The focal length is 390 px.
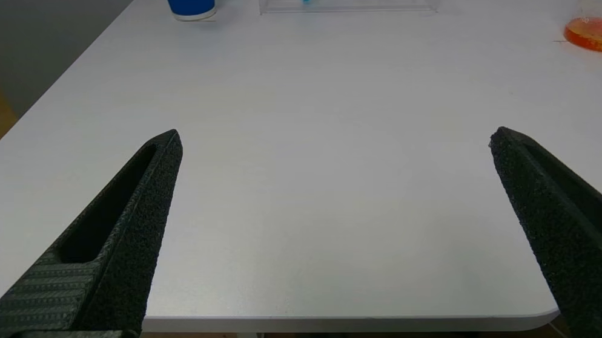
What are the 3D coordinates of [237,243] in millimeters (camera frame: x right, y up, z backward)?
(-41, -48, -258)

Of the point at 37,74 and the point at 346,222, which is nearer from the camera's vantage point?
the point at 346,222

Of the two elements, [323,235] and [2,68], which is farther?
[2,68]

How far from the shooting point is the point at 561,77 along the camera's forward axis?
37.9 cm

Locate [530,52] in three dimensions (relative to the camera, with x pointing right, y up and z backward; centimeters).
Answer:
(25.2, 12.8, -41.4)

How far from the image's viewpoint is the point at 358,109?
0.354 meters

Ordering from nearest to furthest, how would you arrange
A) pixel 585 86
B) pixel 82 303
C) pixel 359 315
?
pixel 82 303
pixel 359 315
pixel 585 86

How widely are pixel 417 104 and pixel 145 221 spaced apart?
1.005 feet

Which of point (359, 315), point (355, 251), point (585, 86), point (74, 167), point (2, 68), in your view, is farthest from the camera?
point (2, 68)

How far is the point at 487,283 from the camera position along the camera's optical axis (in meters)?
0.229

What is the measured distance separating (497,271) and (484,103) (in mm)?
178

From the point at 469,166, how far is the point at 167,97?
0.283 meters

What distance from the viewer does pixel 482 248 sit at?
0.806ft

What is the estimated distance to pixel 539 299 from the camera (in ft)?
0.720

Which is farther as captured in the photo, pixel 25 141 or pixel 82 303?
pixel 25 141

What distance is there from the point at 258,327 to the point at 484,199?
6.85 inches

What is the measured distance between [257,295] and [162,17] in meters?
0.435

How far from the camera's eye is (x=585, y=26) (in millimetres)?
419

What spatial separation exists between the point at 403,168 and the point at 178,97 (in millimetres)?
227

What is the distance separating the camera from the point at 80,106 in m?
0.379

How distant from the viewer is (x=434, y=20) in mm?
479

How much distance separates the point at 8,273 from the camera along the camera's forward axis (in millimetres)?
253

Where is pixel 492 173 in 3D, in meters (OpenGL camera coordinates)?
(0.144, -0.004, -0.290)
